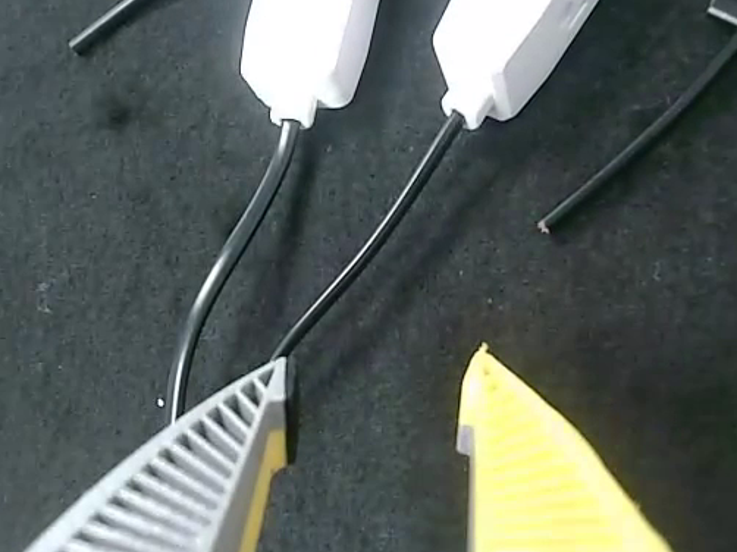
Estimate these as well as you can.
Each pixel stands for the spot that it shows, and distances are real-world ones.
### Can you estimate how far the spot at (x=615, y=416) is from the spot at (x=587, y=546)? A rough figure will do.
about 6 cm

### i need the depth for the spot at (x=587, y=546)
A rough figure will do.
about 8 cm

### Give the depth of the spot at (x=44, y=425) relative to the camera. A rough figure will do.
about 19 cm

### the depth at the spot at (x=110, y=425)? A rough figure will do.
about 18 cm

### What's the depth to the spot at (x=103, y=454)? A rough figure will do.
about 18 cm

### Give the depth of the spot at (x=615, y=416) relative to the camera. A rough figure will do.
about 14 cm

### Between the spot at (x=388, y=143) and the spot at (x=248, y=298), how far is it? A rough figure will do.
about 6 cm

